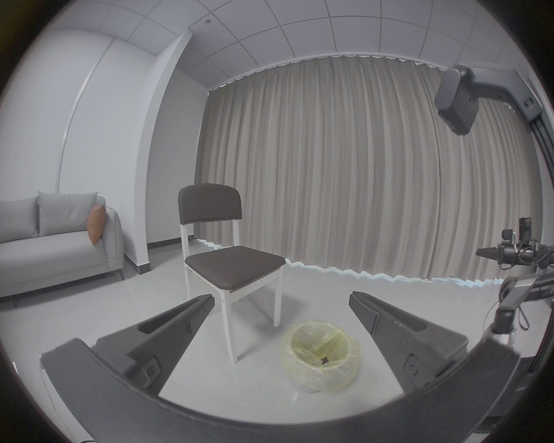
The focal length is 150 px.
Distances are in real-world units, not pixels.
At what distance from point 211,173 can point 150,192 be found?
963 mm

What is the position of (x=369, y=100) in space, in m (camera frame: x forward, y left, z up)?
(1.285, -1.086, 1.448)

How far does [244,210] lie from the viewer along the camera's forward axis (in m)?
2.018

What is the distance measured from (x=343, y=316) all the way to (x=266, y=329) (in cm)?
51.8

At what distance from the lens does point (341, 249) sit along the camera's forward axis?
157.6cm

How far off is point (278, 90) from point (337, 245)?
2240 millimetres

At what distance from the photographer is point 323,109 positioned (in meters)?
1.532

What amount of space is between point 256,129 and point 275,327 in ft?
7.165

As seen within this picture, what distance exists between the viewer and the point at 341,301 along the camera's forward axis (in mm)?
1041

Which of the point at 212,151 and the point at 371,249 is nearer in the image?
the point at 371,249

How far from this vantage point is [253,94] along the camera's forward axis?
6.134 feet

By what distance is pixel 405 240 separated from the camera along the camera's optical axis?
4.219 feet

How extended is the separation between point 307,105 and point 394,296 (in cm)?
231.3

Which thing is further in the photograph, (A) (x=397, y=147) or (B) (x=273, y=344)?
(A) (x=397, y=147)

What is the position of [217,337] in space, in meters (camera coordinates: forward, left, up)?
(0.654, 0.325, -0.616)

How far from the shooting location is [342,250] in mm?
1571

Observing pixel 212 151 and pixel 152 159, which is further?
pixel 212 151

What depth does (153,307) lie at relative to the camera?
747 millimetres

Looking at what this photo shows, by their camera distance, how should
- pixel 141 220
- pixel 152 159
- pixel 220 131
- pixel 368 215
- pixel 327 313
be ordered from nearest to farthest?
pixel 327 313, pixel 141 220, pixel 368 215, pixel 152 159, pixel 220 131

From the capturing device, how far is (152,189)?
170.3 centimetres

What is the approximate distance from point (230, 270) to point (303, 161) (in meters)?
1.521

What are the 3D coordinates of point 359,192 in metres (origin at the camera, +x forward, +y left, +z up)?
(1.470, -0.870, 0.322)

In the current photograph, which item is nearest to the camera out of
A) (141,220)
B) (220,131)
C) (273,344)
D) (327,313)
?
(273,344)
